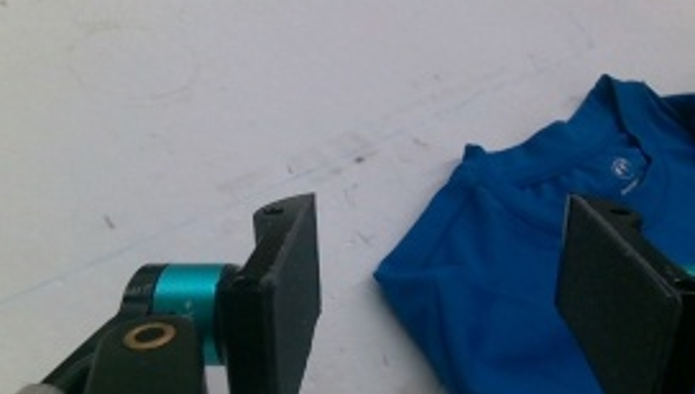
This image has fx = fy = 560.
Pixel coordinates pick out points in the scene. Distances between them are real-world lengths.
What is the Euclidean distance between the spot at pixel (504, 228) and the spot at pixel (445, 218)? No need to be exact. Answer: 1 inch
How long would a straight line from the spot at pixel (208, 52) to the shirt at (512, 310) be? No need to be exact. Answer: 7 inches
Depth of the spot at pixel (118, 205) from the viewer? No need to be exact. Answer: 7 inches
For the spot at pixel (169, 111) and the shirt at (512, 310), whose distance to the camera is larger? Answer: The spot at pixel (169, 111)
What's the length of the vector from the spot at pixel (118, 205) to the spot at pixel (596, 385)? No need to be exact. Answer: 7 inches
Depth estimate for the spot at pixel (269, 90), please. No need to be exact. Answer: 10 inches
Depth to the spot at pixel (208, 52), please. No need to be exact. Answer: 10 inches
